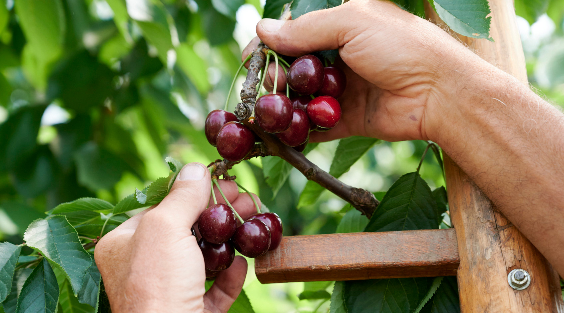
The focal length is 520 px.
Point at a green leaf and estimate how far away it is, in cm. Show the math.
Position in the image: (60, 247)
Edge pixels: (36, 220), (84, 275)
Span in pixels = √((84 − 36)² + (275 − 220)²) = 73 px
Actual span ≈ 4.4 cm
Depth = focal length × actual span ÷ span in pixels = 520 × 4.4 ÷ 73 = 31.3 cm
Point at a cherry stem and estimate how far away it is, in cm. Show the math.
Position in the image: (236, 79)
Edge pixels: (223, 109), (250, 53)
Span in pixels = √((250 − 223)² + (109 − 53)²) = 62 px
Actual span ≈ 4.1 cm
Depth = focal length × actual span ÷ span in pixels = 520 × 4.1 ÷ 62 = 34.4 cm
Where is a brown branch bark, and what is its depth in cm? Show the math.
Position in the image: (284, 150)
Edge pixels: (244, 83), (369, 218)
Span in pixels = √((369 − 244)² + (218 − 83)²) = 184 px
Actual span ≈ 12.3 cm
Depth = focal length × actual span ÷ span in pixels = 520 × 12.3 ÷ 184 = 34.8 cm
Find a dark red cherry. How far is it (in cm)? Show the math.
Position in the image: (217, 223)
Edge pixels: (207, 241), (227, 206)
Span in pixels = √((227 − 207)² + (241 − 206)²) = 40 px
Actual span ≈ 2.3 cm
Depth = focal length × actual span ÷ span in pixels = 520 × 2.3 ÷ 40 = 29.9 cm
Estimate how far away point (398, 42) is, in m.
0.330
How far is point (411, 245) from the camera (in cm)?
31.0
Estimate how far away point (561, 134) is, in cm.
30.2
